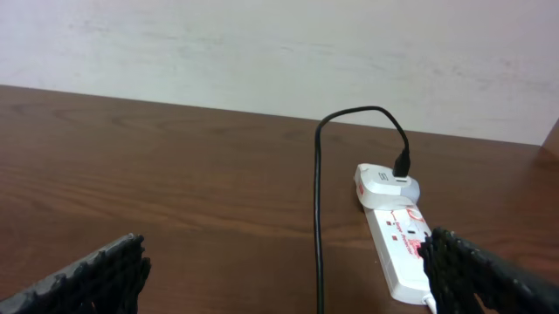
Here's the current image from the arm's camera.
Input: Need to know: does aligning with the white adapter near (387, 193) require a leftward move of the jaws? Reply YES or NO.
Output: NO
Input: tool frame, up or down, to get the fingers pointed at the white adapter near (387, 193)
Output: down
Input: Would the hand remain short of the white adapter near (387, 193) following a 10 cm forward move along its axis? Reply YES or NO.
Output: YES
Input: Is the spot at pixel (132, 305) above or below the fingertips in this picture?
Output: below
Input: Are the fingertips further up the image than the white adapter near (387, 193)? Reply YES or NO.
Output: NO
